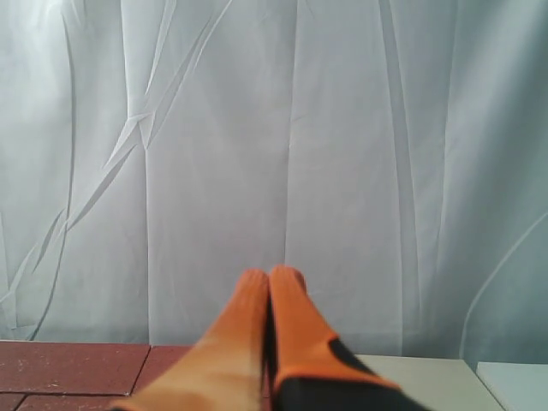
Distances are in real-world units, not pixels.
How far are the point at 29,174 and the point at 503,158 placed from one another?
0.821 metres

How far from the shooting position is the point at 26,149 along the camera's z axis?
723mm

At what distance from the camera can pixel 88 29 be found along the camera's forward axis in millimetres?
681

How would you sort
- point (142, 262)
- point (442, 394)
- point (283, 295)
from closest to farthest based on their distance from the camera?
1. point (283, 295)
2. point (442, 394)
3. point (142, 262)

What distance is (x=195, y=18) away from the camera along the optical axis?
68.1 centimetres

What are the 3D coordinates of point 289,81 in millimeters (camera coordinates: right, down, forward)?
(28, -176, 705)

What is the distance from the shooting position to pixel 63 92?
701mm

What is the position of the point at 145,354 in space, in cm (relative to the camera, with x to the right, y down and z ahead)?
(-19.0, 25.0, 63.6)

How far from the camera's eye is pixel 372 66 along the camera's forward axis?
702 mm

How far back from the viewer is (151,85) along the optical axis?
70.3cm

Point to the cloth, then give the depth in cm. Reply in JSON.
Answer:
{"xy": [213, 128], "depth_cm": 72.0}

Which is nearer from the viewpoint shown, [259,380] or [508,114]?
[259,380]

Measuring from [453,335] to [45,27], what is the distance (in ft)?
2.951

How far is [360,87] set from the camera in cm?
71.0

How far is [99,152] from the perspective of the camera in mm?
726

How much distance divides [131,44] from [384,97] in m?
0.425

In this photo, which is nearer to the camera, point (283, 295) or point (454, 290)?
point (283, 295)

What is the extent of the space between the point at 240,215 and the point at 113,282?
264 mm
